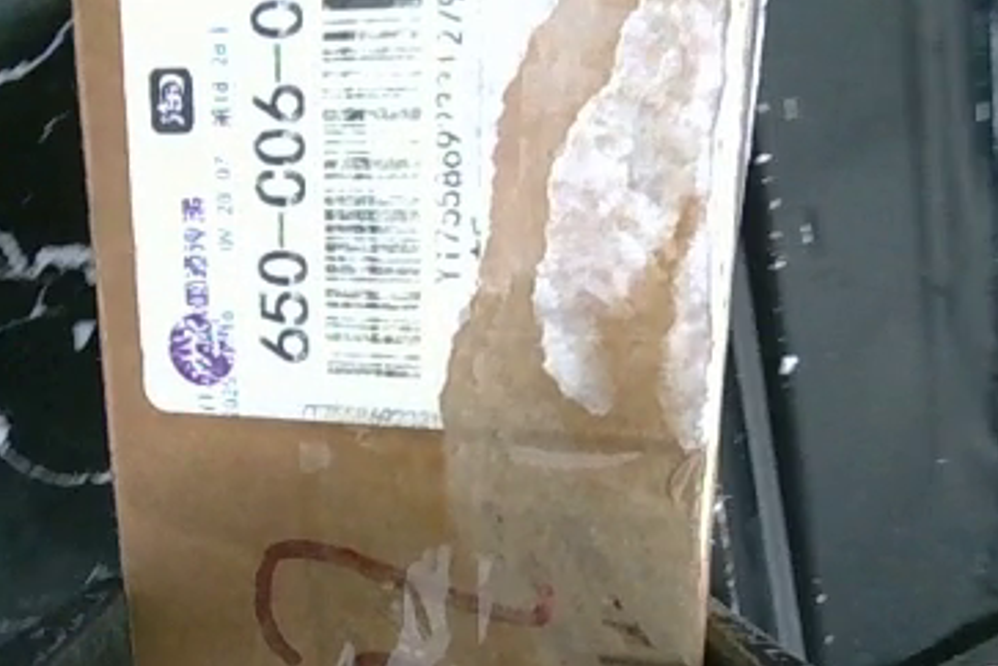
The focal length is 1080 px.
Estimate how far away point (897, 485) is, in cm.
28.1
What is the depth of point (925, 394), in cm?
27.2
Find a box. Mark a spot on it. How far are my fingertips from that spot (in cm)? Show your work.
Where the fingertips would meet: at (416, 623), depth: about 14.9 cm
Box: at (416, 72), depth: about 10.9 cm
Ahead = object depth - fingertip depth = 10.9 - 14.9 = -4.0 cm
Right of the fingertips: about 0.1 cm
Down from the fingertips: about -6.1 cm
Distance = sqrt(ahead^2 + right^2 + down^2) = sqrt((-4.0)^2 + 0.1^2 + (-6.1)^2) = 7.3 cm
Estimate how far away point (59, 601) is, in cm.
21.8
